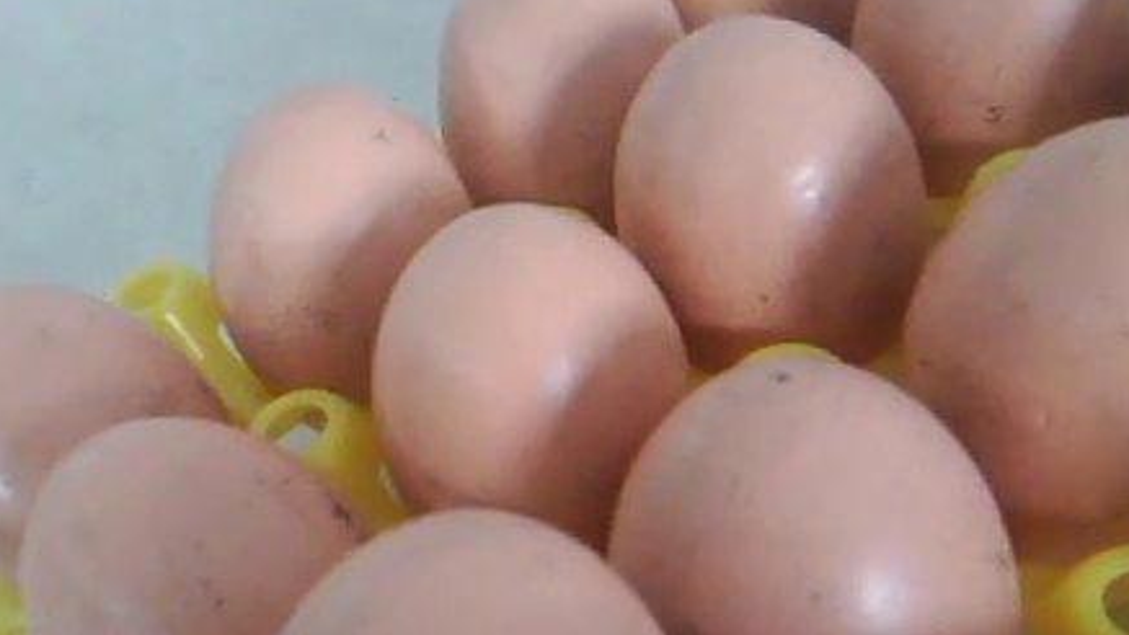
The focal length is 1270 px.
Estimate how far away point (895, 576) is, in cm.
11.6
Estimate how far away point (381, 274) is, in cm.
18.4
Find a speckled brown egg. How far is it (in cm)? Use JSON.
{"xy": [334, 189], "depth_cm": 18.1}
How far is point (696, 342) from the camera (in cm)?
17.5
